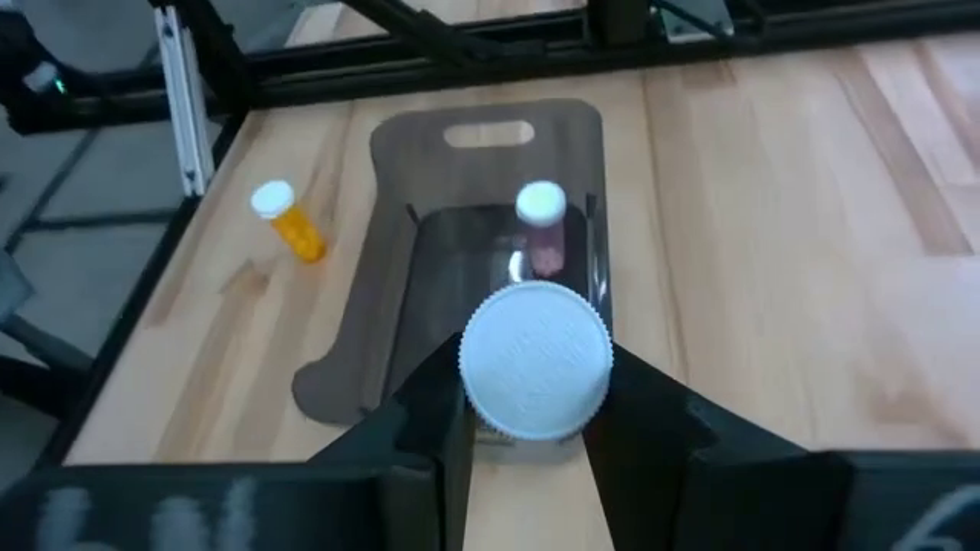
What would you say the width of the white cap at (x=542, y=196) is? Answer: 2.7 centimetres
